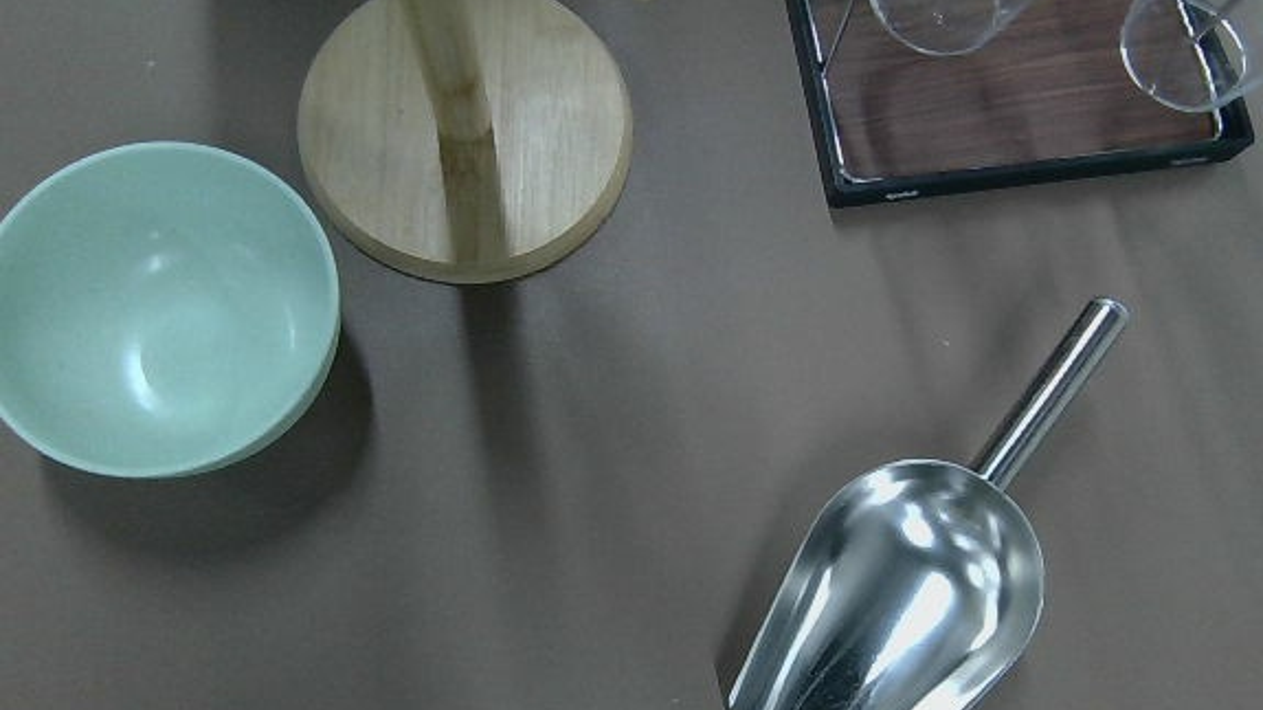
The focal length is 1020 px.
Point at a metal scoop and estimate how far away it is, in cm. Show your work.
Pixel: (910, 596)
Edges: (845, 486), (1041, 591)
Span in pixels = √((1041 - 845)² + (591 - 486)²) = 222 px
True span ≈ 8.8 cm
Distance from the camera = focal length × true span / span in pixels = 1020 × 8.8 / 222 = 40.4 cm
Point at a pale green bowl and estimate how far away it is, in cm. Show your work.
Pixel: (172, 306)
Edges: (170, 143), (170, 475)
Span in pixels = 475 - 143 = 332 px
True span ≈ 13.1 cm
Distance from the camera = focal length × true span / span in pixels = 1020 × 13.1 / 332 = 40.2 cm
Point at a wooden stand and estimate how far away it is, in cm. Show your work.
Pixel: (466, 124)
Edges: (307, 85), (631, 130)
Span in pixels = √((631 - 307)² + (130 - 85)²) = 327 px
True span ≈ 14.7 cm
Distance from the camera = focal length × true span / span in pixels = 1020 × 14.7 / 327 = 45.9 cm
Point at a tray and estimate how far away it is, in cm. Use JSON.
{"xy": [1042, 106], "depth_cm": 49.6}
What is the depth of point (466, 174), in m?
0.454
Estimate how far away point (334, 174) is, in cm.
45.0
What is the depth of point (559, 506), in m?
0.439
